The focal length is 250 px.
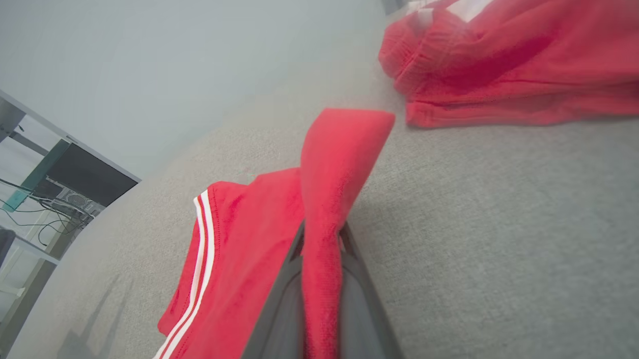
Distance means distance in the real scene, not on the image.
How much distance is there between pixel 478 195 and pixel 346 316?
0.115 m

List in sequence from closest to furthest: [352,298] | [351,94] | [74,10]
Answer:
1. [352,298]
2. [351,94]
3. [74,10]

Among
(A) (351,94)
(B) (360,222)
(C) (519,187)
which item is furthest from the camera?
(A) (351,94)

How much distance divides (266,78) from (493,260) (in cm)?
66.7

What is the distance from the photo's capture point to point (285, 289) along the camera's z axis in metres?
0.066

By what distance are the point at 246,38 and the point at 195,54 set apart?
5.19 inches

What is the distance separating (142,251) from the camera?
300mm

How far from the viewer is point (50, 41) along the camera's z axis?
1.719 ft

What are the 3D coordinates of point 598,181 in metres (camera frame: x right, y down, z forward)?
(0.127, 0.001, 0.109)

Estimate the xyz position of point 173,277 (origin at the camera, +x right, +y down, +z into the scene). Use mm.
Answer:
(-137, 92, 234)

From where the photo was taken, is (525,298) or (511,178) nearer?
(525,298)

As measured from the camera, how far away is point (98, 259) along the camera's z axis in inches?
15.26

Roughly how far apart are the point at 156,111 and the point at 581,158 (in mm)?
842

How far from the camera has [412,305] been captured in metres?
0.125

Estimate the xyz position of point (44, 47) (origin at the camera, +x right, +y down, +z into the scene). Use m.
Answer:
(-0.622, -0.298, 0.528)

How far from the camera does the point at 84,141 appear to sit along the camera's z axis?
0.702 metres

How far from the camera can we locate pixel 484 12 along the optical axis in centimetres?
15.3

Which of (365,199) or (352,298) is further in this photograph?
(365,199)

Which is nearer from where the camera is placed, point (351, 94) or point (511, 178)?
point (511, 178)

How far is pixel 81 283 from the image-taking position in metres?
0.375

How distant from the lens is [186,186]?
341 millimetres

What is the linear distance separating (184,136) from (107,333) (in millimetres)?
621

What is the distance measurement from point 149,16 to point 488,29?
26.69 inches
